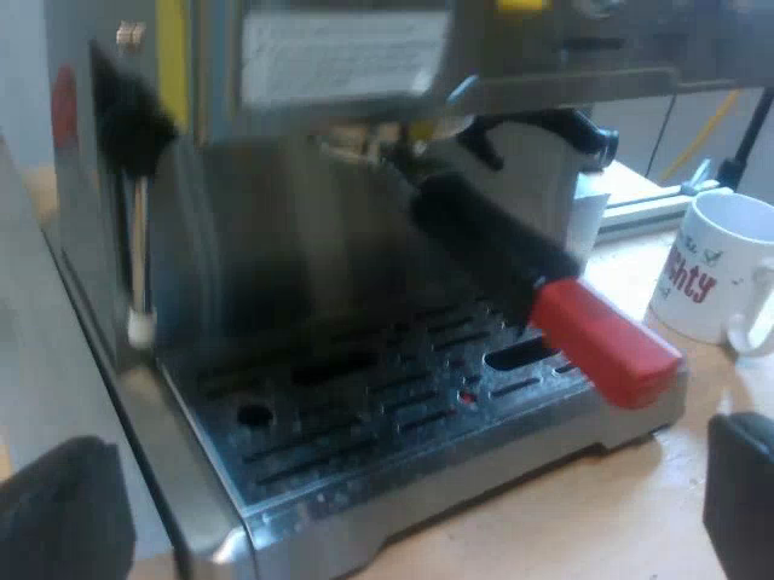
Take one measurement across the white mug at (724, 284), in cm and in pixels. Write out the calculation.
Physical size ≈ 12.2 cm
Opposite edges: (707, 341), (752, 198)
Size in the image = sqrt((752 - 707)^2 + (341 - 198)^2) = 150 px
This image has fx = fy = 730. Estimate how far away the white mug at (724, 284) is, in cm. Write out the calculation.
Depth = focal length * physical size / size in the image = 730 * 12.2 / 150 = 59.4 cm
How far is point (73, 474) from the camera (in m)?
0.10
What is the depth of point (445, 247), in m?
0.28
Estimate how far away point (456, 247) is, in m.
0.27
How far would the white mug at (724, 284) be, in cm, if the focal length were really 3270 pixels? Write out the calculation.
Depth = focal length * physical size / size in the image = 3270 * 12.2 / 150 = 266.0 cm
